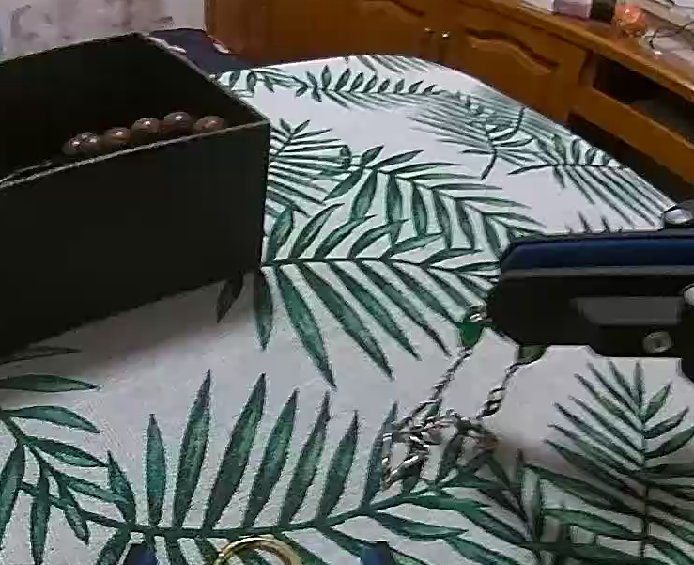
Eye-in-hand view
[request] Let me know whether point (6,71) is farther from the camera than 8 cm. Answer in JSON.
[reply] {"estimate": true}
[request] Let me know the depth of point (516,480). I need it in centimetres. Answer in JSON.
[reply] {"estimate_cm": 15.1}
[request] From this vantage point, how far off is point (9,26)? I need it in centimetres. Answer in JSON.
[reply] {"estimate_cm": 160.9}
[request] Please tell me the depth of point (333,530) as seen from the camera. I need it in centimetres. Answer in JSON.
[reply] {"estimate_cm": 13.1}
